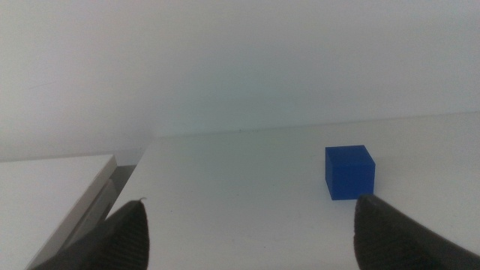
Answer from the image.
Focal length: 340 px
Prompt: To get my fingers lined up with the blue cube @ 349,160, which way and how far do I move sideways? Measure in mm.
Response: Best guess: 126 millimeters right.

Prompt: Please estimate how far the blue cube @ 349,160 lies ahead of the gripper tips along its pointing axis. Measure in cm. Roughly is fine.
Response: 27 centimeters along the approach axis.

